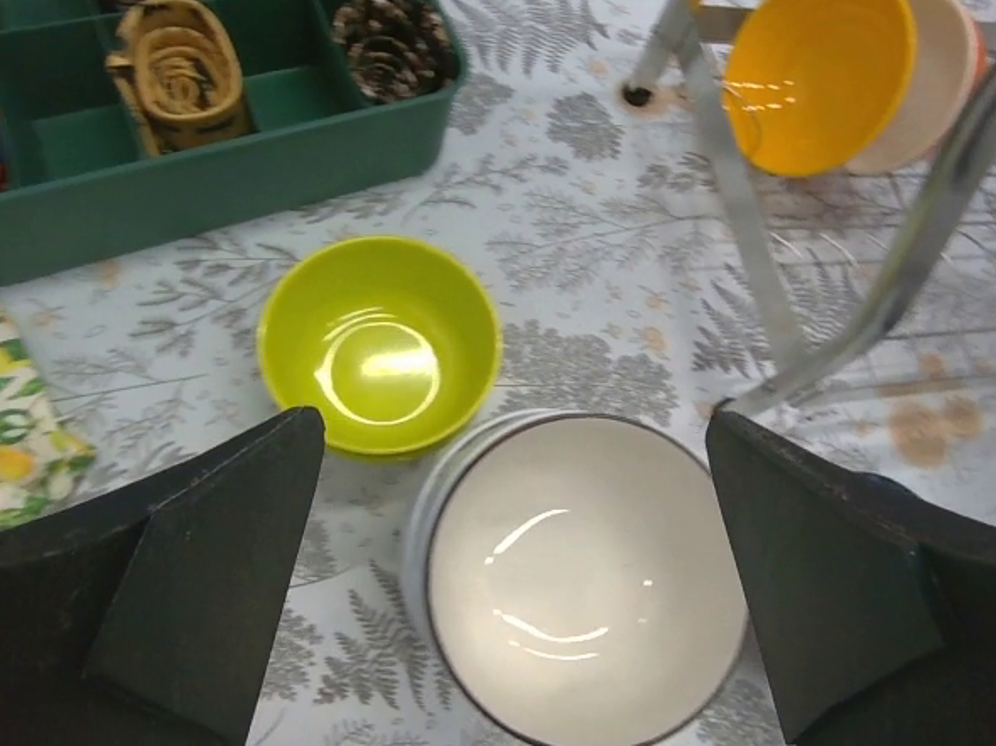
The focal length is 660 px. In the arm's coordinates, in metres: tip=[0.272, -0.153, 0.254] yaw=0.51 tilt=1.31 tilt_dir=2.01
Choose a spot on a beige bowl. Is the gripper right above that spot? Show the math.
Beige bowl: pixel (947, 49)
Where the gripper would land: (453, 503)
Offset right in the image ≈ 0.282 m
Offset up in the image ≈ 0.278 m
Image right, in the arm's axes = (cos(yaw), sin(yaw)) = (cos(0.51), sin(0.51)) = (0.873, 0.488)
Image up, in the arm's axes = (-sin(yaw), cos(yaw)) = (-0.488, 0.873)
Move = offset right × image right + offset up × image up = 0.282 × (0.873, 0.488) + 0.278 × (-0.488, 0.873) = (0.111, 0.380) m
New position = tip + move = (0.272, -0.153) + (0.111, 0.380) = (0.383, 0.227) m
Distance to move = √(0.111² + 0.380²) = 0.396 m
Lined up (within 0.02 m)? 0.396 ≥ 0.02, so no
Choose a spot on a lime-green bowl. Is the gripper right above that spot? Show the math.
Lime-green bowl: pixel (377, 336)
Where the gripper would land: (453, 503)
Offset right in the image ≈ -0.031 m
Offset up in the image ≈ 0.104 m
Image right, in the arm's axes = (cos(yaw), sin(yaw)) = (cos(0.51), sin(0.51)) = (0.873, 0.488)
Image up, in the arm's axes = (-sin(yaw), cos(yaw)) = (-0.488, 0.873)
Move = offset right × image right + offset up × image up = -0.031 × (0.873, 0.488) + 0.104 × (-0.488, 0.873) = (-0.078, 0.076) m
New position = tip + move = (0.272, -0.153) + (-0.078, 0.076) = (0.194, -0.077) m
Distance to move = √((-0.078)² + 0.076²) = 0.109 m
Lined up (within 0.02 m)? 0.109 ≥ 0.02, so no
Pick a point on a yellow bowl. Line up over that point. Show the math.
Yellow bowl: pixel (821, 66)
Where the gripper would land: (453, 503)
Offset right in the image ≈ 0.228 m
Offset up in the image ≈ 0.292 m
Image right, in the arm's axes = (cos(yaw), sin(yaw)) = (cos(0.51), sin(0.51)) = (0.873, 0.488)
Image up, in the arm's axes = (-sin(yaw), cos(yaw)) = (-0.488, 0.873)
Move = offset right × image right + offset up × image up = 0.228 × (0.873, 0.488) + 0.292 × (-0.488, 0.873) = (0.057, 0.366) m
New position = tip + move = (0.272, -0.153) + (0.057, 0.366) = (0.329, 0.213) m
Distance to move = √(0.057² + 0.366²) = 0.370 m
Already lined up (within 0.02 m)? 0.370 ≥ 0.02, so no
